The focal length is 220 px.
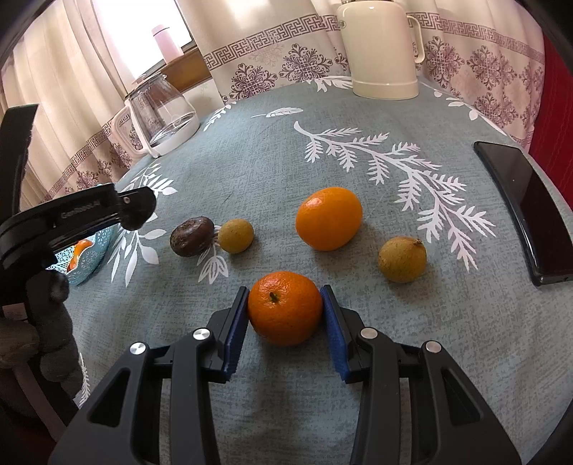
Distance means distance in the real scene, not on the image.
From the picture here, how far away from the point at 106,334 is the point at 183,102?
0.511 meters

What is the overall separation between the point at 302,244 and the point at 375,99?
292 mm

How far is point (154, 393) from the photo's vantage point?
0.052 m

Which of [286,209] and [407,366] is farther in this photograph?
[286,209]

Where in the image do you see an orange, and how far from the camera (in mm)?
(328, 218), 127 mm

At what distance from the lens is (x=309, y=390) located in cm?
9.0

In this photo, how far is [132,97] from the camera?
329mm

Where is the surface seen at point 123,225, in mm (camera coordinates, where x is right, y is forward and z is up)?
(-147, 162, 9)

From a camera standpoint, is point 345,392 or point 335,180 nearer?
point 345,392

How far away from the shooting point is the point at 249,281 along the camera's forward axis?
0.487ft

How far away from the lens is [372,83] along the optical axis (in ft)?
0.901

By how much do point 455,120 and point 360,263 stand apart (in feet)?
0.833

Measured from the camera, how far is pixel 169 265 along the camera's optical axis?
18.6cm

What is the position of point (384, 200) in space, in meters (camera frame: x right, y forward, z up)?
(0.076, 0.154, 0.027)

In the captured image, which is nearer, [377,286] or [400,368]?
[400,368]

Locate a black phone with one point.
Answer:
(526, 207)

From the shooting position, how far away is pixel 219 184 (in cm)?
24.5

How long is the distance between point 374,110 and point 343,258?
244 mm

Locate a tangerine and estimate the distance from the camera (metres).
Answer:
(285, 309), 0.096 metres

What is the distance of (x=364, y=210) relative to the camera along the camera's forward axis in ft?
0.505
